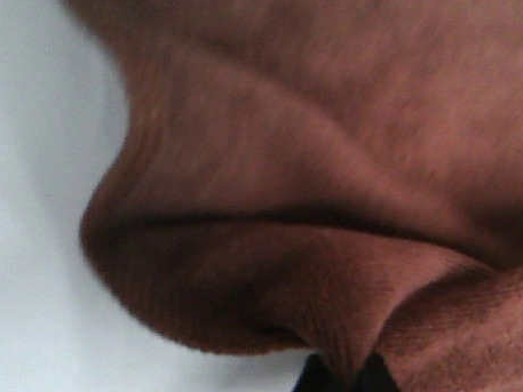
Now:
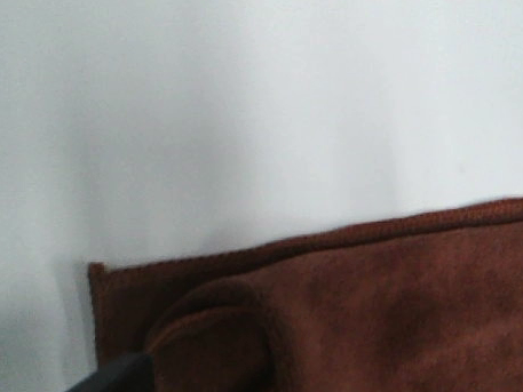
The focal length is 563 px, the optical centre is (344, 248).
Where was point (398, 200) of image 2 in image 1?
out of view
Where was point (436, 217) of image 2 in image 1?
out of view
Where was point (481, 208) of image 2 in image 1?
out of view
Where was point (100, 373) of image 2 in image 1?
on the gripper
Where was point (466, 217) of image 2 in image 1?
out of view
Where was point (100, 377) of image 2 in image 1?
on the gripper
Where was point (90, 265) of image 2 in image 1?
out of view
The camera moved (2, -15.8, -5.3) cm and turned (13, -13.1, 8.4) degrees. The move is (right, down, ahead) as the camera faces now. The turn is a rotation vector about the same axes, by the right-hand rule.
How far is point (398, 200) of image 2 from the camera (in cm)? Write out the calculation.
In image 1: out of view, so can't triangulate
Depth by eye ≈ 20.6 cm
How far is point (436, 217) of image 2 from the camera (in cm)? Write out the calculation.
In image 1: out of view, so can't triangulate
Depth by eye ≈ 21.1 cm
